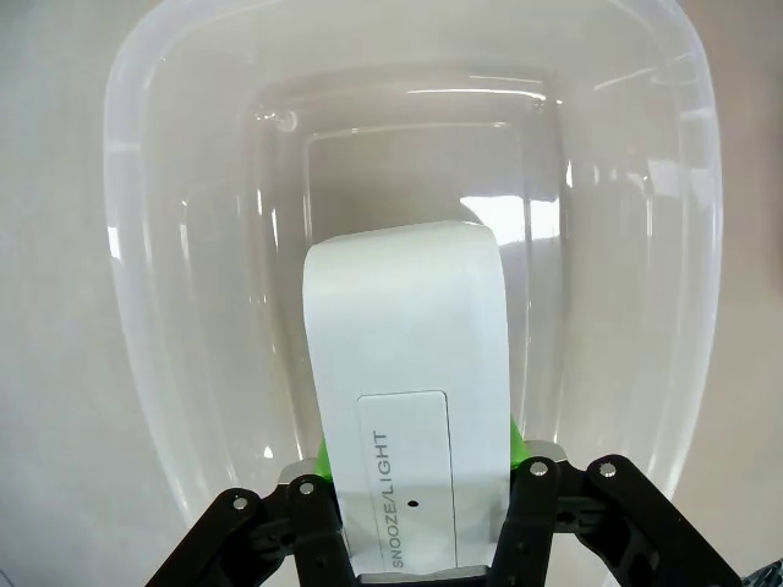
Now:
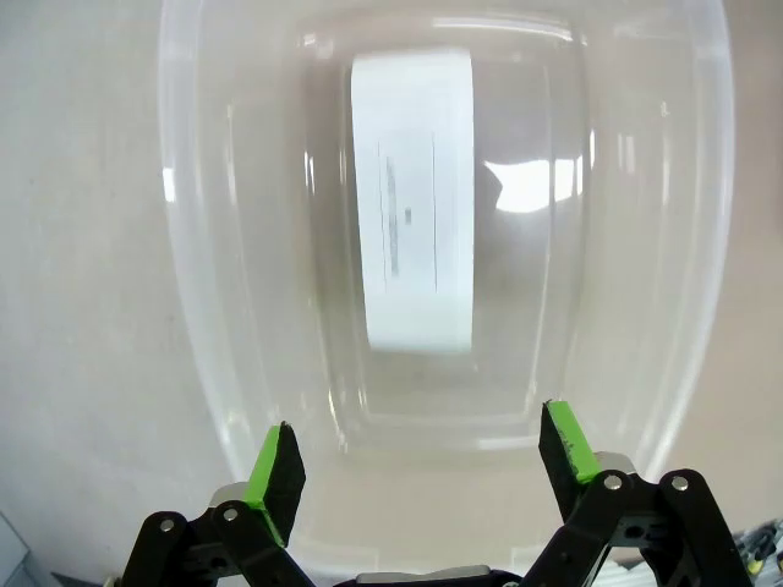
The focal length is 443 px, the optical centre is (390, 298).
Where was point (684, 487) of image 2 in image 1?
on the gripper
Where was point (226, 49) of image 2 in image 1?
[187, 128]
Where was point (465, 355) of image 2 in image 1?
hidden
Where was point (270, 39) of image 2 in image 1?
[231, 118]
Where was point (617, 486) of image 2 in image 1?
on the gripper
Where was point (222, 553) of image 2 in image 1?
on the gripper
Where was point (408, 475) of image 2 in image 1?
hidden
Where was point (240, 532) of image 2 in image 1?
on the gripper
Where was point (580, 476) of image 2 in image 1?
on the gripper
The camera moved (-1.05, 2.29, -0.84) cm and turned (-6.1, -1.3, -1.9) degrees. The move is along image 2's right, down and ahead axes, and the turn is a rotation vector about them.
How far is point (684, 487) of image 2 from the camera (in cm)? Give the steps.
Match in image 1: it moves with the camera, so can't triangulate
Depth: about 8.0 cm
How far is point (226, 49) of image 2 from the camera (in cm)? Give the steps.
Match in image 1: (187, 128)
Lens distortion: too large to triangulate
Depth: about 21.6 cm
